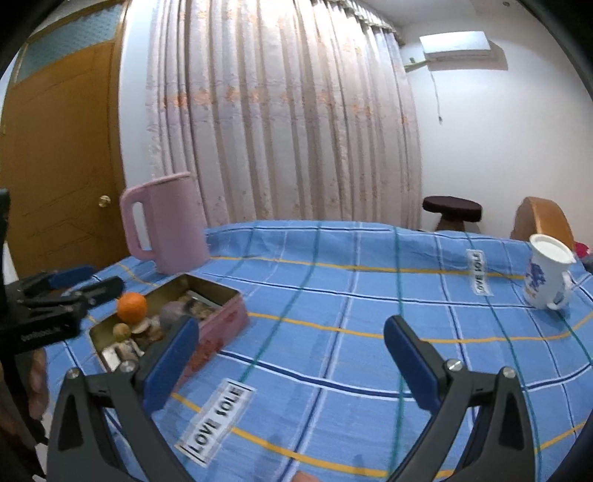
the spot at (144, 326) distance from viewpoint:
0.246 m
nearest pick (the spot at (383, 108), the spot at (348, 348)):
the spot at (348, 348)
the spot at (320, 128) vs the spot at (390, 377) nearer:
the spot at (390, 377)
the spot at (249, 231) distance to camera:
0.518 m
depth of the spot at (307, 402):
0.174 m
